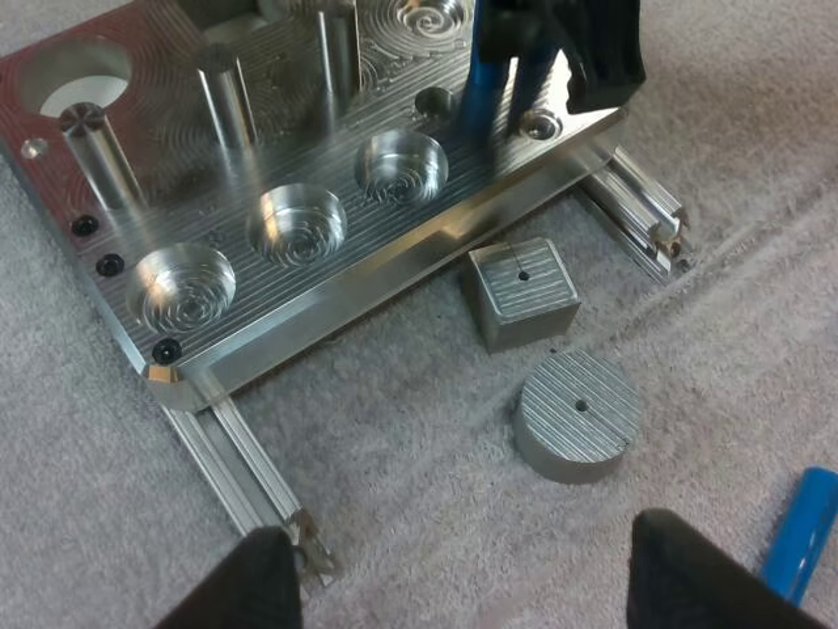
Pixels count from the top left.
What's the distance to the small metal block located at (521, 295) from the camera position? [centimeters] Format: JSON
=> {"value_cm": 34.7}
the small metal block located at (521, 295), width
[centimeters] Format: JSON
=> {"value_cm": 4.5}
